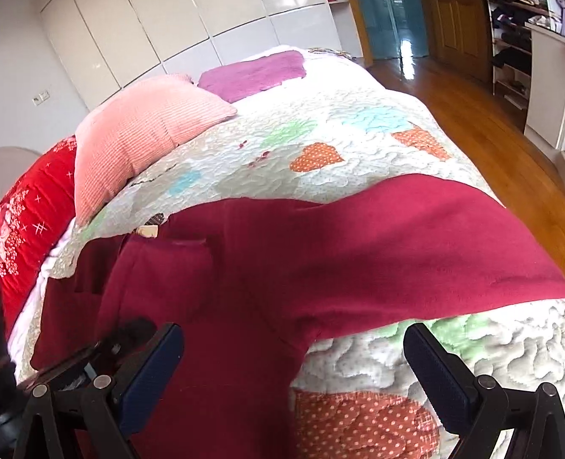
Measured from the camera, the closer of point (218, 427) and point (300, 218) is point (218, 427).
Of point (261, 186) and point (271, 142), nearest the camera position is point (261, 186).
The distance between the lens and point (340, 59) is 68.4 centimetres.
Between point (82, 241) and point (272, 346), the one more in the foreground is point (272, 346).
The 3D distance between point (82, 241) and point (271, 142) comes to 42.5 centimetres.
